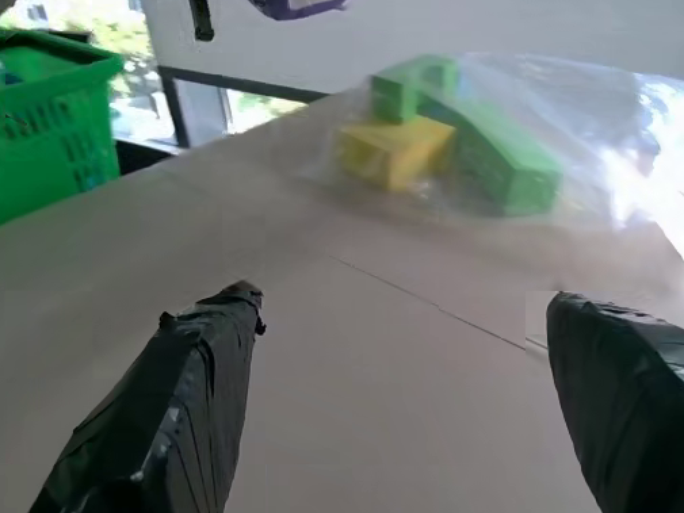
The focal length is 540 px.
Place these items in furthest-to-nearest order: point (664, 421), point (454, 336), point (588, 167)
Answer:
point (588, 167) > point (454, 336) > point (664, 421)

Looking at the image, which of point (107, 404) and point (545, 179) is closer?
point (107, 404)

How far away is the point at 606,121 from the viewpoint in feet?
1.45

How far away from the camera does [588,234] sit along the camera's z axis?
41.2 centimetres

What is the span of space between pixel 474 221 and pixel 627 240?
4.54 inches

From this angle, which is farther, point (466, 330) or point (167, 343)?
point (466, 330)

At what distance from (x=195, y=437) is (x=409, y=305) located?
303mm

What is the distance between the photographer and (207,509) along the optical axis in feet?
0.23

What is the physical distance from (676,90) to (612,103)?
0.09 meters

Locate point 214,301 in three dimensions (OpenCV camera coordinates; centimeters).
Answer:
(-2.2, 0.8, 9.4)

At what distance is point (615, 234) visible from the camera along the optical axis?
41.1 cm

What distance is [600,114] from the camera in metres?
0.45

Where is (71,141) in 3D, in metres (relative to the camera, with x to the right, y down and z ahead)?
(-0.321, -0.136, 0.637)

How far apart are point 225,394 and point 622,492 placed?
56mm

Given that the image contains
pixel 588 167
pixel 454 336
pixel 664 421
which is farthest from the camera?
pixel 588 167

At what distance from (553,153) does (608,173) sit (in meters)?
0.05

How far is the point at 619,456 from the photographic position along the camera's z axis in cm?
7.0

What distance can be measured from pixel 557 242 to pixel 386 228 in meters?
0.13

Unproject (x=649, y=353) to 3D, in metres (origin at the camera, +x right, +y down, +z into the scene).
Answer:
(0.040, 0.013, 0.069)

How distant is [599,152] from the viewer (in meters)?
0.44

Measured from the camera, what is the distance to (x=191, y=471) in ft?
0.21

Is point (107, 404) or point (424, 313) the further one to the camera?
point (424, 313)

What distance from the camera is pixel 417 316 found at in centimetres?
35.0
